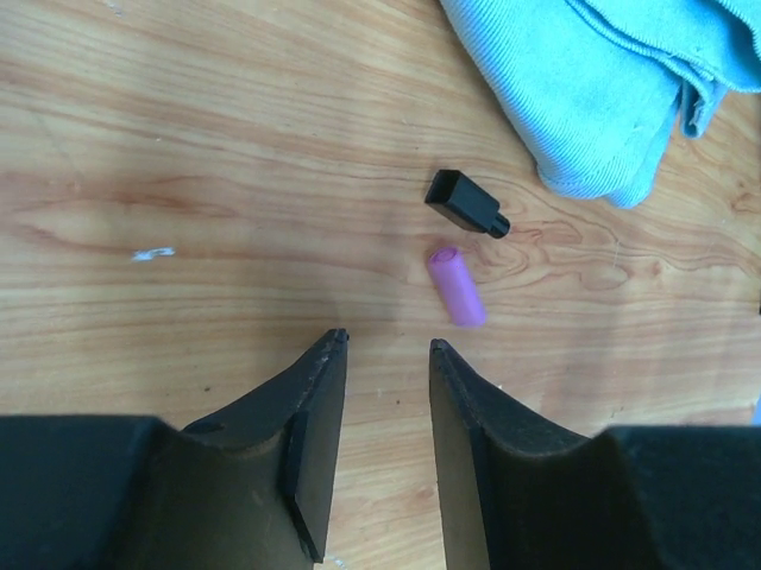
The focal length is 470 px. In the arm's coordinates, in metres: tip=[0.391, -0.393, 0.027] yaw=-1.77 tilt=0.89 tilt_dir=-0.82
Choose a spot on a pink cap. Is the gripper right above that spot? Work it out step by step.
Pink cap: pixel (447, 267)
Going straight down, the gripper lands at: (366, 338)
Error right in the picture ≈ 0.027 m
Error up in the picture ≈ 0.024 m
Picture right, in the arm's axes = (cos(yaw), sin(yaw)) = (cos(-1.77), sin(-1.77)) = (-0.198, -0.980)
Picture up, in the arm's axes = (-sin(yaw), cos(yaw)) = (0.980, -0.198)
Move = error right · picture right + error up · picture up = 0.027 · (-0.198, -0.980) + 0.024 · (0.980, -0.198) = (0.018, -0.031) m
Target = tip + move = (0.391, -0.393) + (0.018, -0.031) = (0.409, -0.424) m
Length of the move = √(0.018² + (-0.031)²) = 0.036 m
Lined up (within 0.02 m)? 0.036 ≥ 0.02, so no
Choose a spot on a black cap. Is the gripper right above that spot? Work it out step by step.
Black cap: pixel (456, 196)
Going straight down, the gripper lands at: (366, 338)
Error right in the picture ≈ 0.026 m
Error up in the picture ≈ 0.048 m
Picture right, in the arm's axes = (cos(yaw), sin(yaw)) = (cos(-1.77), sin(-1.77)) = (-0.198, -0.980)
Picture up, in the arm's axes = (-sin(yaw), cos(yaw)) = (0.980, -0.198)
Move = error right · picture right + error up · picture up = 0.026 · (-0.198, -0.980) + 0.048 · (0.980, -0.198) = (0.042, -0.035) m
Target = tip + move = (0.391, -0.393) + (0.042, -0.035) = (0.433, -0.428) m
Length of the move = √(0.042² + (-0.035)²) = 0.055 m
Lined up (within 0.02 m)? 0.055 ≥ 0.02, so no
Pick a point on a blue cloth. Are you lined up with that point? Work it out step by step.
Blue cloth: pixel (592, 77)
Going straight down, the gripper lands at: (366, 338)
Error right in the picture ≈ 0.070 m
Error up in the picture ≈ 0.089 m
Picture right, in the arm's axes = (cos(yaw), sin(yaw)) = (cos(-1.77), sin(-1.77)) = (-0.198, -0.980)
Picture up, in the arm's axes = (-sin(yaw), cos(yaw)) = (0.980, -0.198)
Move = error right · picture right + error up · picture up = 0.070 · (-0.198, -0.980) + 0.089 · (0.980, -0.198) = (0.073, -0.086) m
Target = tip + move = (0.391, -0.393) + (0.073, -0.086) = (0.464, -0.479) m
Length of the move = √(0.073² + (-0.086)²) = 0.113 m
Lined up (within 0.02 m)? 0.113 ≥ 0.02, so no
